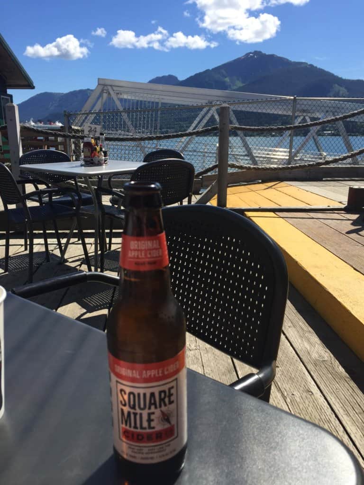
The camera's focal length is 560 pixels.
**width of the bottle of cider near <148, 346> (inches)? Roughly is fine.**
2 inches

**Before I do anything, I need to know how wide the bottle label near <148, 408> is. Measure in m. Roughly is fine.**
0.08 meters

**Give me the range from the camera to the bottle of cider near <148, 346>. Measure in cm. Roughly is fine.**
44 centimeters

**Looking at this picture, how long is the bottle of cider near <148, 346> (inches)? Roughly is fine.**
9 inches

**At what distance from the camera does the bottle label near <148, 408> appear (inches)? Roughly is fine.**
17 inches

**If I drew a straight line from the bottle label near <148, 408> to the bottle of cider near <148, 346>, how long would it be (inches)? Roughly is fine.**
2 inches

